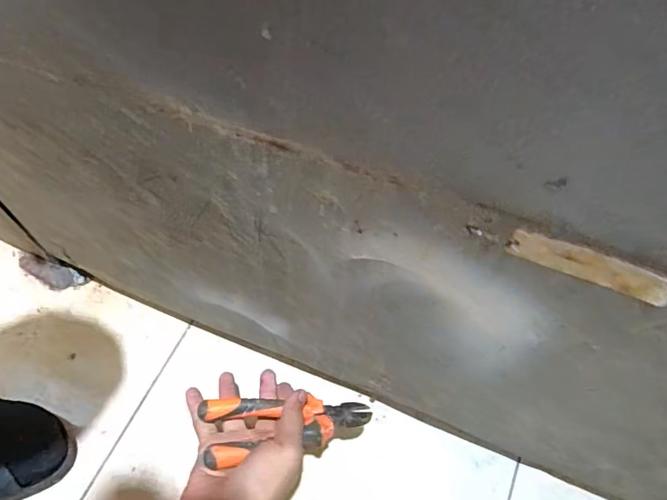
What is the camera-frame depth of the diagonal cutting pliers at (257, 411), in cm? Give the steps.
Opposite edges: (202, 422), (373, 413)
True size across the view ≈ 15.0 cm
Size in the image = sqrt((373 - 202)^2 + (422 - 413)^2) = 171 px
Focal length ≈ 480 px
Distance from the camera = focal length * true size / size in the image = 480 * 15.0 / 171 = 42.1 cm
